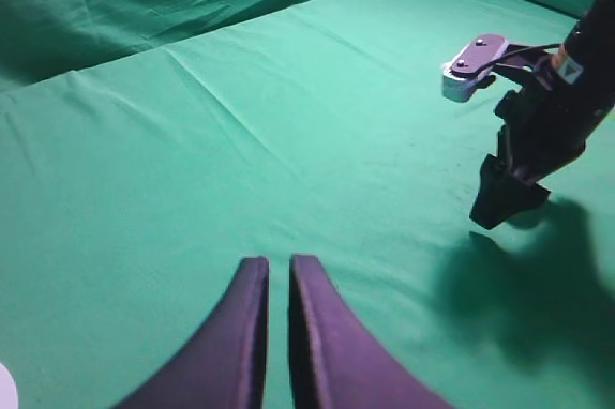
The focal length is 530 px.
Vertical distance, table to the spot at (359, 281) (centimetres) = 0.0
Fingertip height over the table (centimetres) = 26.7
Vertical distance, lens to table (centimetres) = 36.9
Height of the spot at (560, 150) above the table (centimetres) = 11.8
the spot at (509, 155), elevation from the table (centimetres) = 10.1
